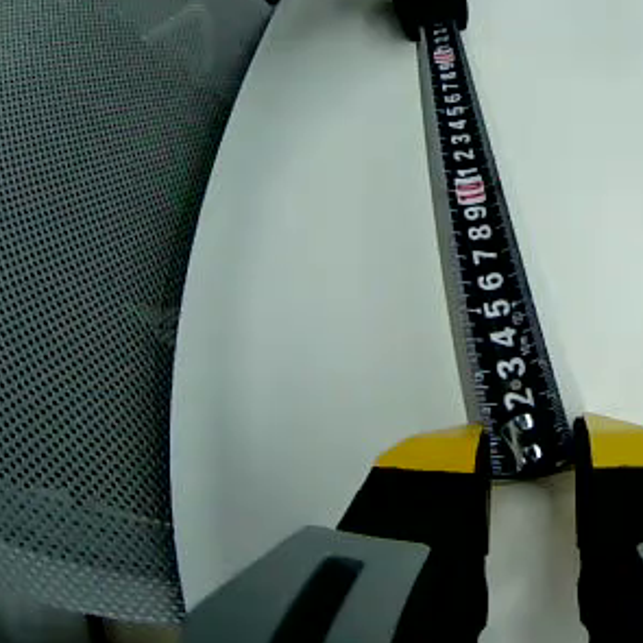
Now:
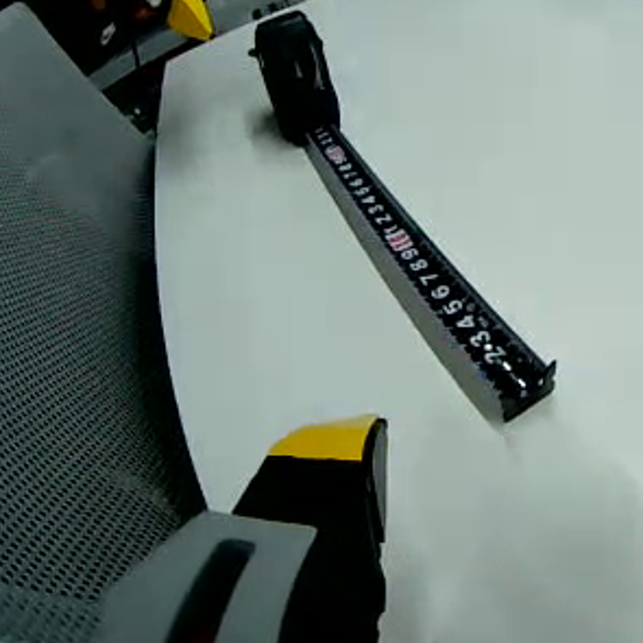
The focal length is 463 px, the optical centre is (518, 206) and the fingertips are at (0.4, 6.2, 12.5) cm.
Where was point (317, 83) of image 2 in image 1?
out of view
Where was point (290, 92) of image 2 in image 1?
out of view
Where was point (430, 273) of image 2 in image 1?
[489, 248]
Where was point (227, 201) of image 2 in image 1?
[314, 87]
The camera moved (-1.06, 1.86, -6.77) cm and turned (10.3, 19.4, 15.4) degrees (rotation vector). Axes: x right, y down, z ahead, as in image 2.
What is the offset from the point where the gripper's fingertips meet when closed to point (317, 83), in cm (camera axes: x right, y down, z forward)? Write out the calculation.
Same point in image 1: out of view, so can't triangulate
Depth by eye ~ 28.8 cm
Right of the camera ~ -13.8 cm
Down from the camera ~ -8.4 cm
Offset = (right, down, depth) - fingertips = (-13.8, -8.4, 28.8) - (0.4, 6.2, 12.5) = (-14.2, -14.6, 16.3) cm
Between the fingers? no
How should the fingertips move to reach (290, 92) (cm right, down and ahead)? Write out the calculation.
Same point in image 1: out of view, so can't triangulate
Depth by eye ~ 28.3 cm
Right of the camera ~ -15.5 cm
Down from the camera ~ -7.8 cm
Offset = (right, down, depth) - fingertips = (-15.5, -7.8, 28.3) - (0.4, 6.2, 12.5) = (-15.9, -14.0, 15.8) cm
Between the fingers? no
